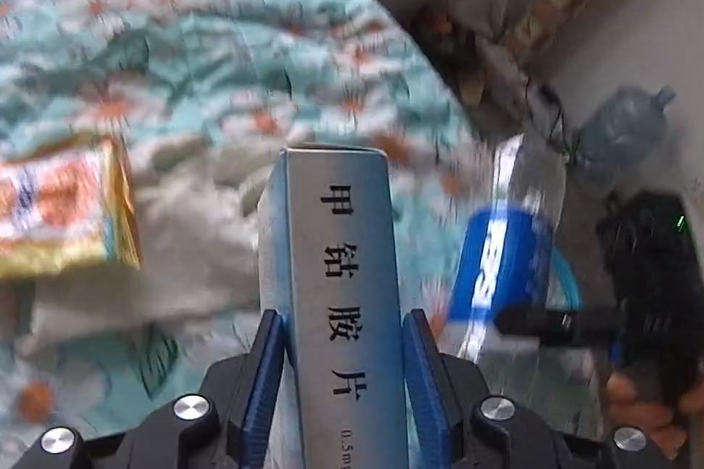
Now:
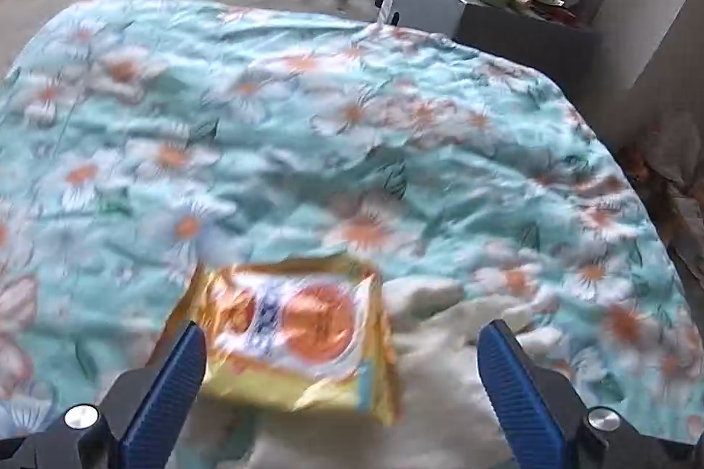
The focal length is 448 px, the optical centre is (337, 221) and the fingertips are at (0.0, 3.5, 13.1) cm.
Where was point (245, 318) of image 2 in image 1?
[7, 206]
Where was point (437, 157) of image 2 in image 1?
[179, 29]
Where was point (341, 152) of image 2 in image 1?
[85, 44]
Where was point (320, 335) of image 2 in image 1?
[69, 204]
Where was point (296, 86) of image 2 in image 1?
out of view
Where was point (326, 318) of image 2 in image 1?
[73, 188]
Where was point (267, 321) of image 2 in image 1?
[25, 204]
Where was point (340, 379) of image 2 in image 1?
[88, 236]
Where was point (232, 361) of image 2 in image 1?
[1, 246]
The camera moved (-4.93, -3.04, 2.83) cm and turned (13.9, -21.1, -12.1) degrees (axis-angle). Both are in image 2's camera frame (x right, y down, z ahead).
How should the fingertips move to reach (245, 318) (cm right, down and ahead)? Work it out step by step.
Match in image 1: (7, 206)
Lens distortion: too large to triangulate
Depth ≈ 20.6 cm
Right of the camera ≈ -4.4 cm
Down from the camera ≈ 4.6 cm
Offset = (right, down, depth) − fingertips = (-4.4, 4.6, 20.6) − (0.0, 3.5, 13.1) = (-4.4, 1.1, 7.5) cm
Would the fingertips close on that exact spot? no
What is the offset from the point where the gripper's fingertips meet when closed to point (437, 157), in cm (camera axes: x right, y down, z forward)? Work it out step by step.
Match in image 1: (179, 29)
Lens distortion: too large to triangulate
Depth ≈ 33.1 cm
Right of the camera ≈ 7.6 cm
Down from the camera ≈ -4.8 cm
Offset = (right, down, depth) − fingertips = (7.6, -4.8, 33.1) − (0.0, 3.5, 13.1) = (7.6, -8.3, 20.0) cm
Would the fingertips close on that exact spot? no
